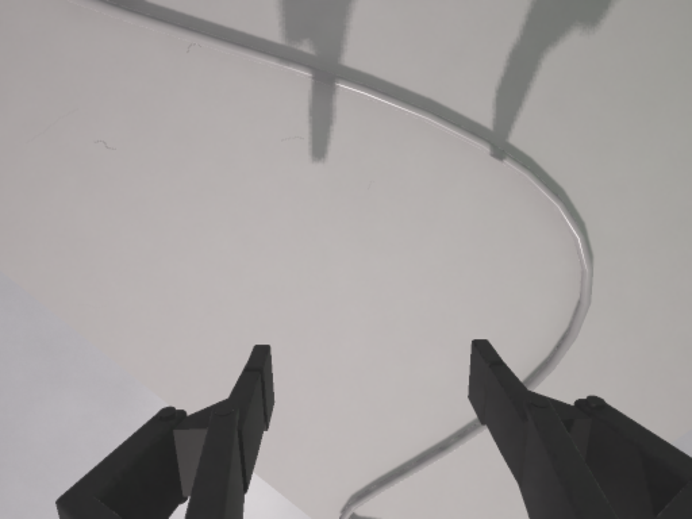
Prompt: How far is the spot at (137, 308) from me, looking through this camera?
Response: 0.223 m

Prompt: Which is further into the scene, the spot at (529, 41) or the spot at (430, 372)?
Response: the spot at (430, 372)

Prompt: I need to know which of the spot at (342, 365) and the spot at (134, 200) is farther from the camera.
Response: the spot at (342, 365)

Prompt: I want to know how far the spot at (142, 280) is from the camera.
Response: 0.219 m

